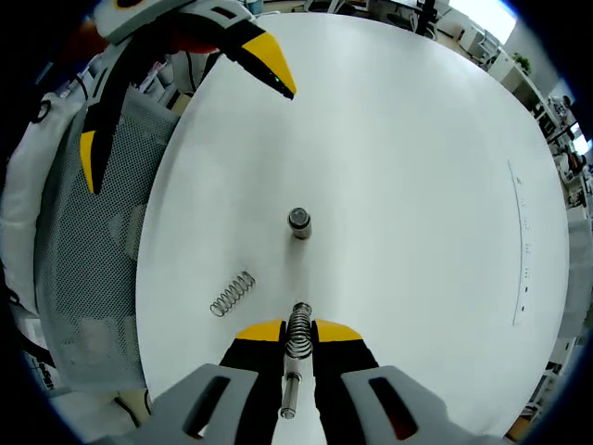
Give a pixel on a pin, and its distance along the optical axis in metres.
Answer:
(292,392), 0.141 metres

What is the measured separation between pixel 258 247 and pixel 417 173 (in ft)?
0.618

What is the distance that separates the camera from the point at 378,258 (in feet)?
0.565

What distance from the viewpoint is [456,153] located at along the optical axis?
0.616 ft

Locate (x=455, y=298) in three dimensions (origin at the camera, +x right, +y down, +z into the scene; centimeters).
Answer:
(17.5, 7.7, 15.8)

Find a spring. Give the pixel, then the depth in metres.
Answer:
[296, 336], 0.099 metres

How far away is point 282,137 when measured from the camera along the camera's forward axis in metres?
0.199

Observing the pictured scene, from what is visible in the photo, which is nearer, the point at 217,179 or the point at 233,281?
the point at 233,281

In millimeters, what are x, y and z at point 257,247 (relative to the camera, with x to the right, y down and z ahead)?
(-40, 17, 179)

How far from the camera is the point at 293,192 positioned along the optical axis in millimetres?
187

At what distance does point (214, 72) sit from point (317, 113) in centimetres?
22.1

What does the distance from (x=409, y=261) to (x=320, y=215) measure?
100 mm

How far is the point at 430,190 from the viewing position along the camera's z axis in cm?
18.1

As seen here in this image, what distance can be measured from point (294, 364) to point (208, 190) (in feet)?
0.656

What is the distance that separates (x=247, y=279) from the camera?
0.171 metres

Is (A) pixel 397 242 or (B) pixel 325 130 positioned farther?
(B) pixel 325 130

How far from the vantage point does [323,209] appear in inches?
7.19

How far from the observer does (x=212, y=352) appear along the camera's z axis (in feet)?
0.531
